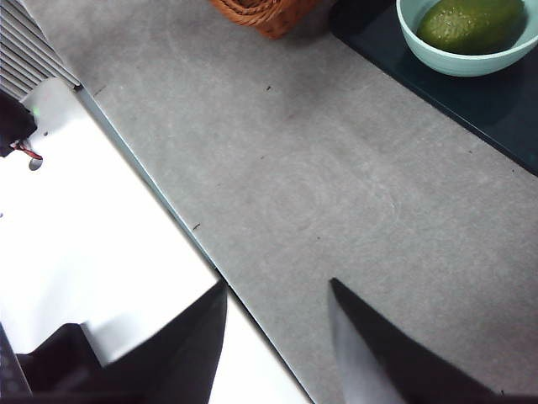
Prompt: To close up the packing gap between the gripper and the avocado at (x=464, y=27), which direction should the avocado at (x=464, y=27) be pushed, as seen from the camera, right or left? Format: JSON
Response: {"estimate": "left"}

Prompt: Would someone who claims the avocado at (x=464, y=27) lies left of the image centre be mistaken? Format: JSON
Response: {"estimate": "yes"}

